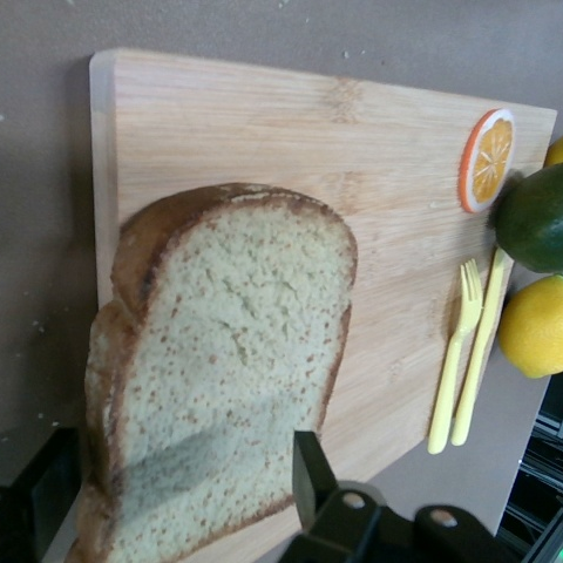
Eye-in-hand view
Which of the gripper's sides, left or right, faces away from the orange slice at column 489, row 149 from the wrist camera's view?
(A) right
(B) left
B
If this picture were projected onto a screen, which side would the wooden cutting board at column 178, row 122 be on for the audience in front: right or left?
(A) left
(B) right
A
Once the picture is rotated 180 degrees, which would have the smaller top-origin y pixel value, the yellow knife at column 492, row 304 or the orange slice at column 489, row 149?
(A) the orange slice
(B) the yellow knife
B
